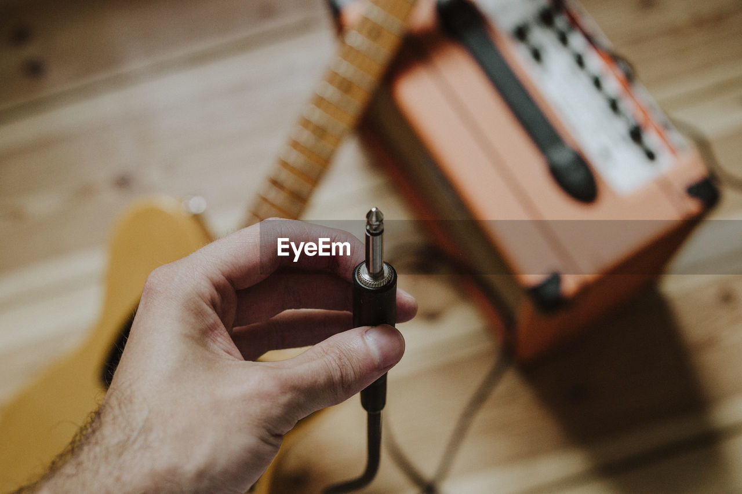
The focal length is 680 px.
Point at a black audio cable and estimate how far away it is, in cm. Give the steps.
Location: (371, 314)
Edge pixels: (364, 486), (378, 210)
Apparent span = sqrt((378 - 364)**2 + (486 - 210)**2) = 276 px
Real span ~ 10.6 cm
Depth = focal length * real span / apparent span = 680 * 10.6 / 276 = 26.1 cm
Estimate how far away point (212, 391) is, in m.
0.271
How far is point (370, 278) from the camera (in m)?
0.255
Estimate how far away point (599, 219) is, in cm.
39.6
